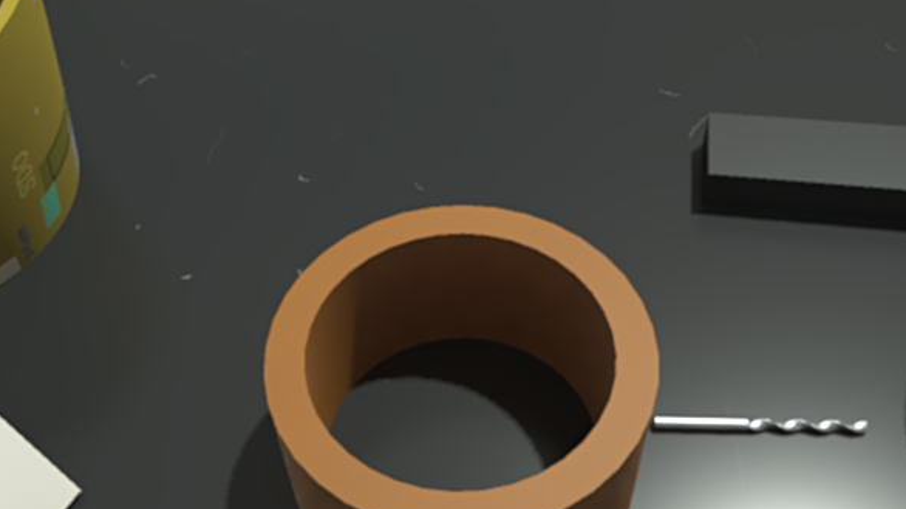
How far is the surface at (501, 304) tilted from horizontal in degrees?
approx. 90°
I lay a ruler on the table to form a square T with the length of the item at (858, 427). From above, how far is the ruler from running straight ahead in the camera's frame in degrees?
approx. 2°
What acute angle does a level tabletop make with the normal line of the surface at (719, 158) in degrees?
approx. 90°
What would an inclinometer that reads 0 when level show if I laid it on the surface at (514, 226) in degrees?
approx. 0°
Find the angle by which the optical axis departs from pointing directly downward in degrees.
approx. 40°
